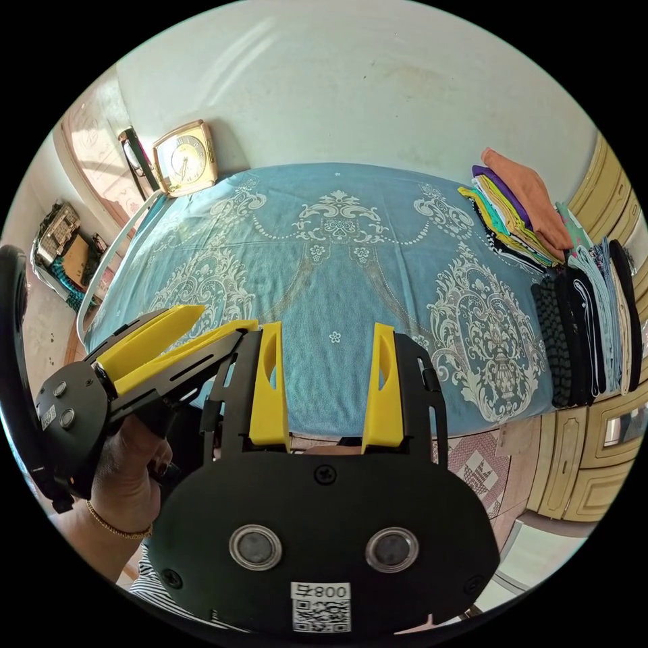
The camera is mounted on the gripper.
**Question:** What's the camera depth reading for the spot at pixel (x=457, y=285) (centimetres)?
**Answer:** It's about 48.4 cm away.

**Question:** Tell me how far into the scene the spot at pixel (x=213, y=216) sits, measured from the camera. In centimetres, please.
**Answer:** Looks like 67.4 cm.

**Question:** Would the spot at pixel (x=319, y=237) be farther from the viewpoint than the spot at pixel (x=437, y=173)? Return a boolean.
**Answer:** False

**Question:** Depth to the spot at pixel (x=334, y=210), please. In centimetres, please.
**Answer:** About 62.6 cm.

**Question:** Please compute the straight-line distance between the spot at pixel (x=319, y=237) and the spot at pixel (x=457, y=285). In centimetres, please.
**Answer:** roughly 45.9 cm

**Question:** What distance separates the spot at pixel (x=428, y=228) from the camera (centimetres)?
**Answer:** It's roughly 58.3 cm from the lens.

